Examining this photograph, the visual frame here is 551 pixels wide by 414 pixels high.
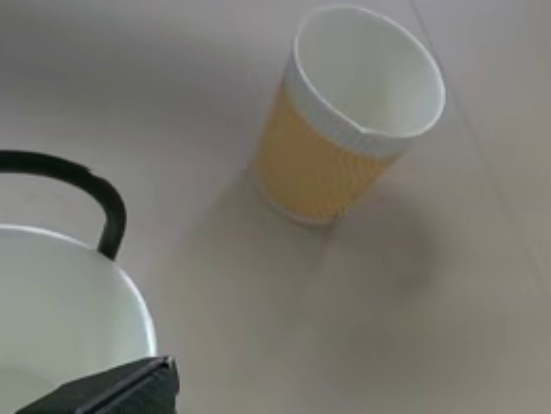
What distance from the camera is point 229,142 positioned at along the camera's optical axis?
428 millimetres

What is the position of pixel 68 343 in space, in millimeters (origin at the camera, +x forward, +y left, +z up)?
(271, 65, -44)

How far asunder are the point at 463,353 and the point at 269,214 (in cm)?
11.7

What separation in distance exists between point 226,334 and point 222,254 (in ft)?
0.14

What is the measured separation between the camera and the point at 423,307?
1.343ft

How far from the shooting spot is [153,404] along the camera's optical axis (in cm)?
9.6

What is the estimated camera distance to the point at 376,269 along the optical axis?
0.41 m

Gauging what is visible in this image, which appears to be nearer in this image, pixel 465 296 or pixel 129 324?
pixel 129 324

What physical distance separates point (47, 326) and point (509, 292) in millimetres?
252

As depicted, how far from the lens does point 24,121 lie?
0.39m

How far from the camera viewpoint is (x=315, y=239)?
41.2 centimetres

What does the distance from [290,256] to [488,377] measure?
113 mm

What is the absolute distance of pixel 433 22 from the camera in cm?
54.2

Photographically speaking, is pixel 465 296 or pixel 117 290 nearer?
pixel 117 290

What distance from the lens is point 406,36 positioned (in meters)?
0.38

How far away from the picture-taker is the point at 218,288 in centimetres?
37.6

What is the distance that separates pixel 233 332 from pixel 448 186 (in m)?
0.17

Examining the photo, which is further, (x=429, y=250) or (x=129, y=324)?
(x=429, y=250)

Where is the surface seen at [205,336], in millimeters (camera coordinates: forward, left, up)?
(360, 29, -56)

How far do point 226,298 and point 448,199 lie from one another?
0.497ft

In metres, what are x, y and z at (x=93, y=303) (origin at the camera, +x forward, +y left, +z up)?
(0.249, 0.052, -0.028)
